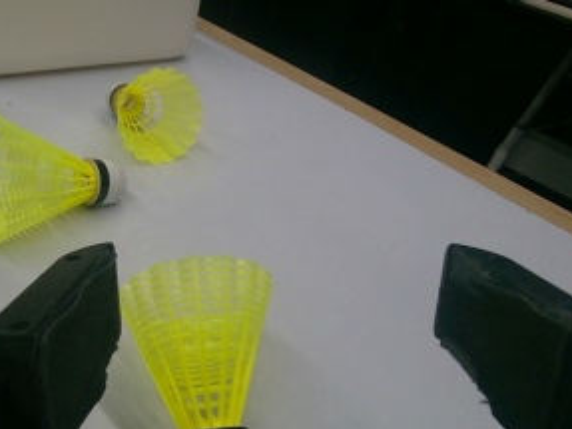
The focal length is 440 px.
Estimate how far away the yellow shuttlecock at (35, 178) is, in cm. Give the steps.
Physical span: about 5.2 cm
Endpoints: (10, 237), (51, 144)
Span in pixels = sqrt((51 - 10)^2 + (237 - 144)^2) = 102 px
Depth = focal length * physical span / span in pixels = 440 * 5.2 / 102 = 22.4 cm
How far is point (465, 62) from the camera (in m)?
1.45
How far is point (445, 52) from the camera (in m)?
1.46
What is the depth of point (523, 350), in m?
0.07
